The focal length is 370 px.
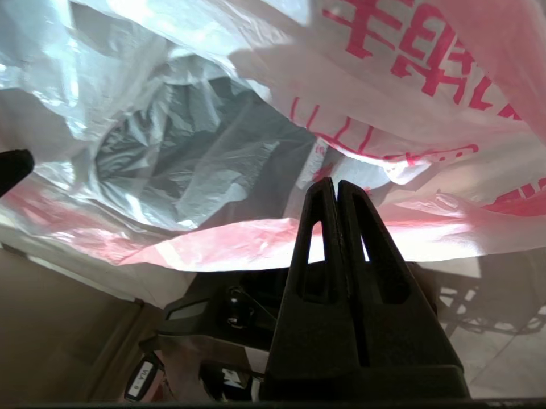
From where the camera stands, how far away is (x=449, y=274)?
63.7cm

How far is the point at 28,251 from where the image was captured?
3.576 feet

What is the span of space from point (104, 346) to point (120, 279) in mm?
230

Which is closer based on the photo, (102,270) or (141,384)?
(141,384)

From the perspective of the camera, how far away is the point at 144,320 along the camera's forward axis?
110.1 centimetres

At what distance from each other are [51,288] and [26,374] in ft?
0.73

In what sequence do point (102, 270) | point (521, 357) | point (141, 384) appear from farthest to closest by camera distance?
1. point (102, 270)
2. point (521, 357)
3. point (141, 384)

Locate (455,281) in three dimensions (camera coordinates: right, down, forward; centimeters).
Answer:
(33.8, 14.3, 64.7)

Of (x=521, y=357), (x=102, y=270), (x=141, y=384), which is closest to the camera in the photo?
(x=141, y=384)

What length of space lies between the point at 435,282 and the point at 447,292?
3.9 centimetres

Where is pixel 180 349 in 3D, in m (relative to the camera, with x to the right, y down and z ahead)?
(-0.136, 0.216, 0.558)

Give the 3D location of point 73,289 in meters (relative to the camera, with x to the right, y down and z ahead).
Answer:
(-0.576, 0.249, 1.118)

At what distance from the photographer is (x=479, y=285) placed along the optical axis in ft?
2.08

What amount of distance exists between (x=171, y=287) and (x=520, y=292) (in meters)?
0.76

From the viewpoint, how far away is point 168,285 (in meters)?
0.93

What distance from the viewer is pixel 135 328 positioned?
1.09 meters

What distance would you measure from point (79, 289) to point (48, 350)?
0.17 m

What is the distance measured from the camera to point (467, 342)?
781 millimetres

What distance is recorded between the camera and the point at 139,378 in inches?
20.35

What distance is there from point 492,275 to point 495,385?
46.4cm

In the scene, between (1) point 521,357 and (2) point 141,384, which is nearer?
(2) point 141,384

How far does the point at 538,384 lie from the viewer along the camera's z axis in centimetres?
79.7
